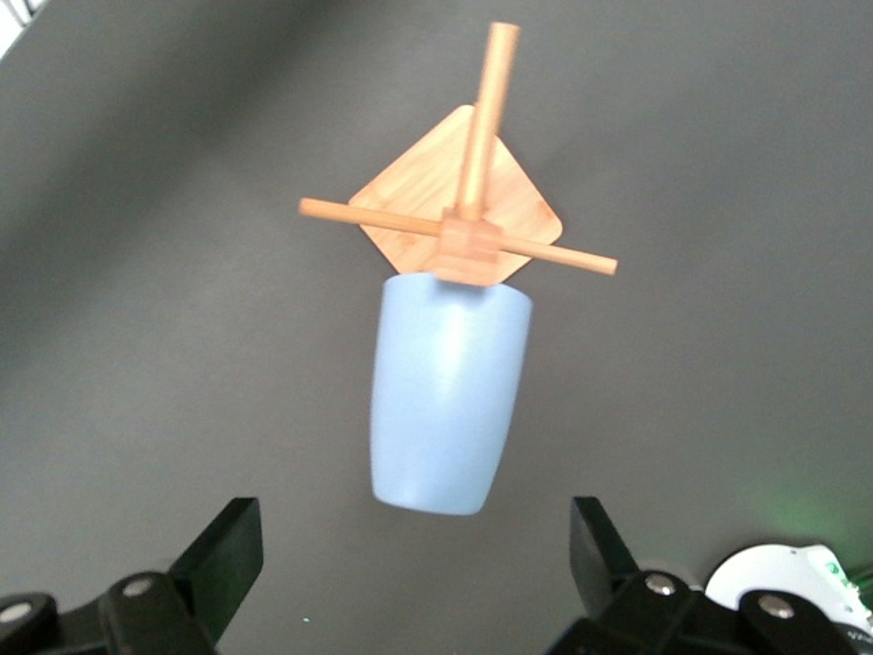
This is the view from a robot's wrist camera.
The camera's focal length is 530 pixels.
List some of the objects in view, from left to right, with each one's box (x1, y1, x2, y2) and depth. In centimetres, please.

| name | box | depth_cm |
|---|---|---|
| wooden mug rack | [299, 23, 618, 287] | 23.7 |
| light blue cup | [371, 273, 532, 514] | 23.5 |

